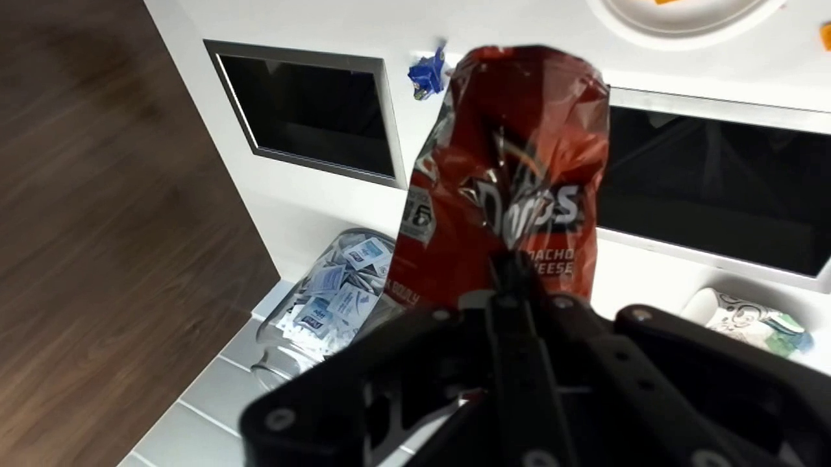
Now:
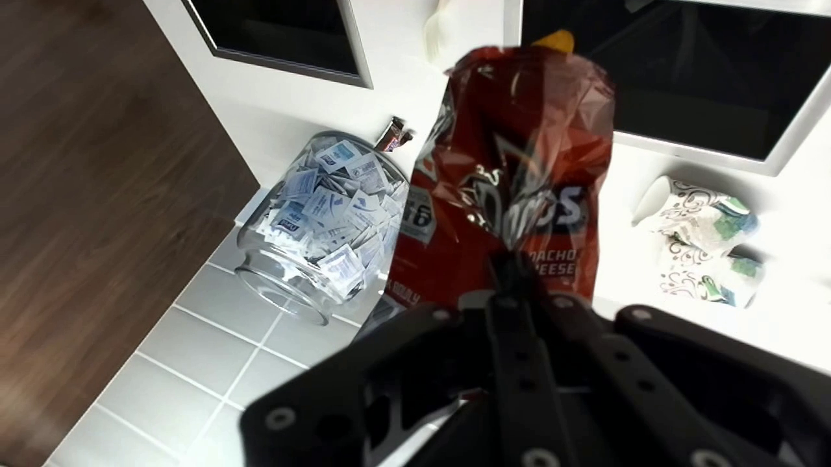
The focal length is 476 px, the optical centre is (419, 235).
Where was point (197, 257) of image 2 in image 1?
[210, 349]
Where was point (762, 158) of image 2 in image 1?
[813, 274]
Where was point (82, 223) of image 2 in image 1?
[101, 311]
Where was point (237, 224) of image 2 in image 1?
[255, 317]
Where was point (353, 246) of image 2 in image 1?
hidden
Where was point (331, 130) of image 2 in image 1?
[361, 227]
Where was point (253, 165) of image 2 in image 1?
[276, 257]
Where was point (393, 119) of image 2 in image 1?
hidden
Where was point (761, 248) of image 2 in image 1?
[816, 368]
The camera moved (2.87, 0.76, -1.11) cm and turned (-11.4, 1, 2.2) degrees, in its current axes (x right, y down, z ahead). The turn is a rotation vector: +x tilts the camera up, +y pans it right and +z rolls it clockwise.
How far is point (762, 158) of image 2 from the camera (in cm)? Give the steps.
Match in image 1: (813, 274)
Lens distortion: small
Corrected for the turn = (813, 274) rotated by (11.4, -1, -2.2) degrees = (801, 164)
Shift in x = 801 - 762 = 39 px
Pixels from centre = 801 - 419 = 382 px
Depth = (focal length * move right - pixels from centre * move ahead) / shift = (476 * 2.87 - 382 * (-1.11)) / 39 = (1366.12 - (-424.02)) / 39 = 1790.14 / 39 = 45.9 cm
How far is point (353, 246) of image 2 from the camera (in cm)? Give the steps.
Match in image 1: hidden, so can't triangulate
Depth by eye ≈ 68.8 cm
